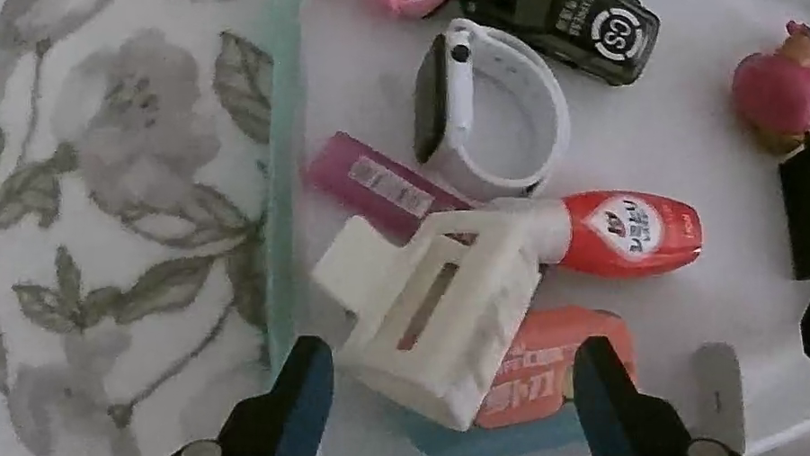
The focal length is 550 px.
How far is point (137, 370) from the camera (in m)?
0.153
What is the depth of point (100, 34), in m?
0.181
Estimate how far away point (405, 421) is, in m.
0.160
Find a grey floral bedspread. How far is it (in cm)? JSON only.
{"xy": [4, 78], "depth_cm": 17.0}
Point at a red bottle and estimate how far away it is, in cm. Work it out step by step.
Position in the image: (598, 233)
Edges: (598, 191), (598, 275)
Apparent span = 275 - 191 = 84 px
Actual span ≈ 2.5 cm
Depth = focal length * actual span / apparent span = 550 * 2.5 / 84 = 16.4 cm
